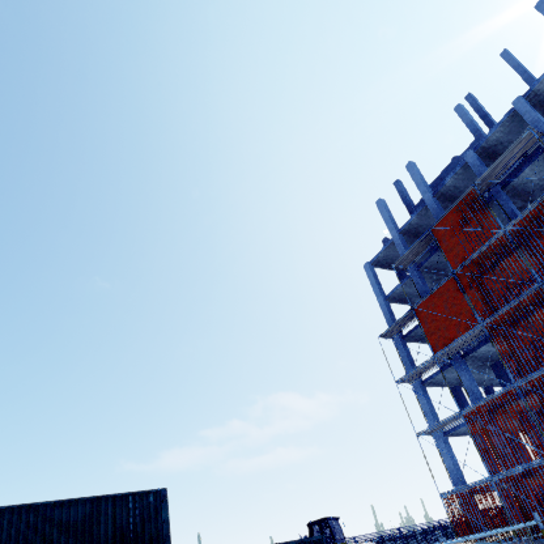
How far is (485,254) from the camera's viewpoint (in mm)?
26029

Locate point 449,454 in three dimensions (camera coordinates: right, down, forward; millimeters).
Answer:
(11229, 11714, 25481)

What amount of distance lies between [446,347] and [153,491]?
73.5 ft

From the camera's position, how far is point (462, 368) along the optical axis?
28108 mm

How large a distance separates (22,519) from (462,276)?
86.0ft

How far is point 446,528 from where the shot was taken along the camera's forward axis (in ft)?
96.5

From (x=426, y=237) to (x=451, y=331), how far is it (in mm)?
7432

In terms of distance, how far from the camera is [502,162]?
1059 inches

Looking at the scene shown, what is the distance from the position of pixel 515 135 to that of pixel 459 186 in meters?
4.62

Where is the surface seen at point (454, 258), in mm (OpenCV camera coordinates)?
(11895, -639, 27967)

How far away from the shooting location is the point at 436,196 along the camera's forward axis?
1319 inches

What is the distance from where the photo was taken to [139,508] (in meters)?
14.7

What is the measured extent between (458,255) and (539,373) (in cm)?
875

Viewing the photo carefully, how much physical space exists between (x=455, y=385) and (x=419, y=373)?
517 centimetres

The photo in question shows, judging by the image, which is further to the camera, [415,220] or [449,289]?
[415,220]

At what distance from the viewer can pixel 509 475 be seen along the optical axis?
2213 centimetres

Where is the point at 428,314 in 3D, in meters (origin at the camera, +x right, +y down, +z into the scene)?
(10.77, 3.17, 29.01)

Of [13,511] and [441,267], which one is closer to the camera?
[13,511]

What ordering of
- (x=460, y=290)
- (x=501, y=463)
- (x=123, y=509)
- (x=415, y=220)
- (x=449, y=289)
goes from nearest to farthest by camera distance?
(x=123, y=509)
(x=501, y=463)
(x=449, y=289)
(x=460, y=290)
(x=415, y=220)

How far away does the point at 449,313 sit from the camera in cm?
2753

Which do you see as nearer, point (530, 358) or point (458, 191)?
point (530, 358)

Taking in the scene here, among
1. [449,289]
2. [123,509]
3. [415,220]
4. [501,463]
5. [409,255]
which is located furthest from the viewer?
[415,220]

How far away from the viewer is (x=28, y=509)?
43.8 feet
